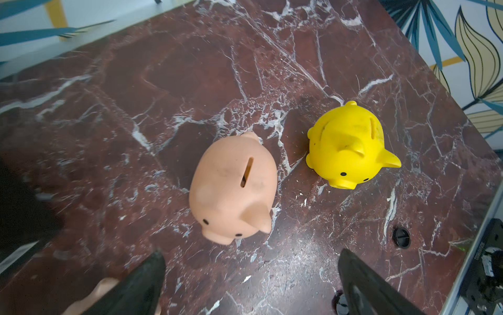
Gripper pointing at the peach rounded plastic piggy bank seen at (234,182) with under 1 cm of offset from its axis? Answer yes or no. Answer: no
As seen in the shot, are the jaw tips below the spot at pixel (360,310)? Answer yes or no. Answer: No.
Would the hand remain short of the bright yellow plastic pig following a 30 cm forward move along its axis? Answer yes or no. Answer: no
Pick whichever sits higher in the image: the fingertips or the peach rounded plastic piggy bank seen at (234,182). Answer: In the image, the peach rounded plastic piggy bank seen at (234,182) appears higher than the fingertips.
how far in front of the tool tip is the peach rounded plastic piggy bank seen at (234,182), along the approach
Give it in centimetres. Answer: Looks like 8.8 cm.
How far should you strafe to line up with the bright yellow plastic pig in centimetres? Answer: 12.9 cm right to line up with the bright yellow plastic pig.
